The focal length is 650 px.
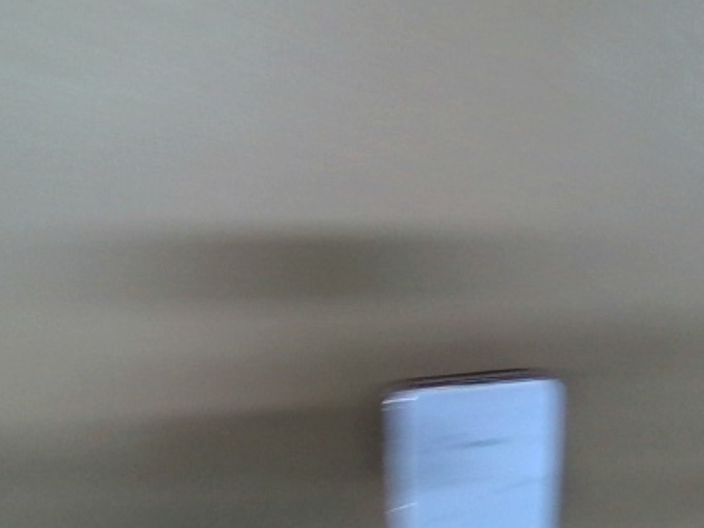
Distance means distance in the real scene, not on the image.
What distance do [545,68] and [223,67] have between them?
0.133 m

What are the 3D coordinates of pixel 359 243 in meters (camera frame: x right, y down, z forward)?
(0.003, -0.008, 0.276)

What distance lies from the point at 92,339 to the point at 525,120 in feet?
0.670

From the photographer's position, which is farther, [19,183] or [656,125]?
[656,125]

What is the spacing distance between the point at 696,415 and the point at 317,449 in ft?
0.632

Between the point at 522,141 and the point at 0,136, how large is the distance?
0.688ft

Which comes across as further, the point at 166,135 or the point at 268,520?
the point at 268,520

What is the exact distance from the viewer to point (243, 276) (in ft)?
0.887

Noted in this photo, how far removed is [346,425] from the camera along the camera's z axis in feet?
0.953

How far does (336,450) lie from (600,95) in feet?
0.638

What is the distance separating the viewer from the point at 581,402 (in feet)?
1.015

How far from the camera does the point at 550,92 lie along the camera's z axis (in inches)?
10.99

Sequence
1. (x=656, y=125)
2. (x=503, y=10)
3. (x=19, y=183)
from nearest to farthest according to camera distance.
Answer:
(x=19, y=183), (x=503, y=10), (x=656, y=125)

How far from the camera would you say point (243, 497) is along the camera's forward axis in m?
0.288

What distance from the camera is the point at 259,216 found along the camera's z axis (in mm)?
267

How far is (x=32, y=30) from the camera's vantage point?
0.239 m

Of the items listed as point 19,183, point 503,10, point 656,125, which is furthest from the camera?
point 656,125

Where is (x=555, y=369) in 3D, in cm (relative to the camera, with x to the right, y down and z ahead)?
(9.5, 5.0, 30.2)

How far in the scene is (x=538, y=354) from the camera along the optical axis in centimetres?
30.1

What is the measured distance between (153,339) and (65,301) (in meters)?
0.038

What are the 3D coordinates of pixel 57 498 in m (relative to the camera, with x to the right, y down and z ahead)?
(-0.130, 0.103, 0.271)

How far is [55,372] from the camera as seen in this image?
262 mm

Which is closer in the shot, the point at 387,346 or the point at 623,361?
the point at 387,346
